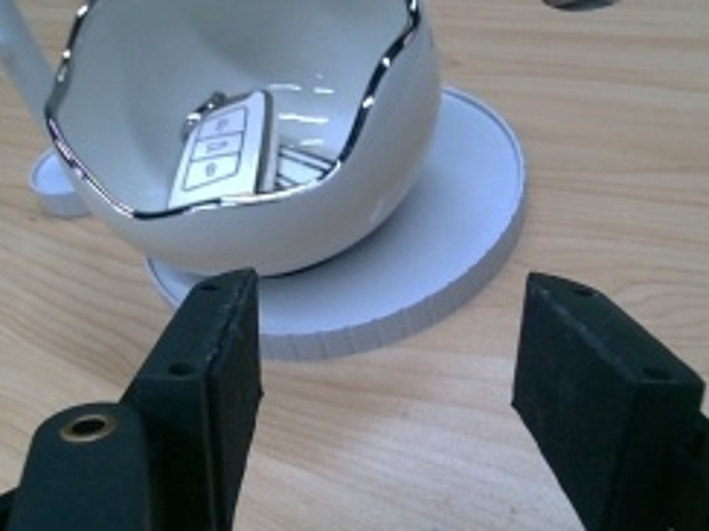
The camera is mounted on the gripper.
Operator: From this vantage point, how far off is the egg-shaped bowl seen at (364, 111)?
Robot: 18.4 cm
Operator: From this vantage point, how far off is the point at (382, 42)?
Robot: 24.1 cm
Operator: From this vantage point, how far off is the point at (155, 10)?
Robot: 24.6 cm
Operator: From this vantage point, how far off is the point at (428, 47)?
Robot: 20.6 cm
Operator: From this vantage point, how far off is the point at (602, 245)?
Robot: 24.2 cm
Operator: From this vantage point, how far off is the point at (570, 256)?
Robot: 24.1 cm
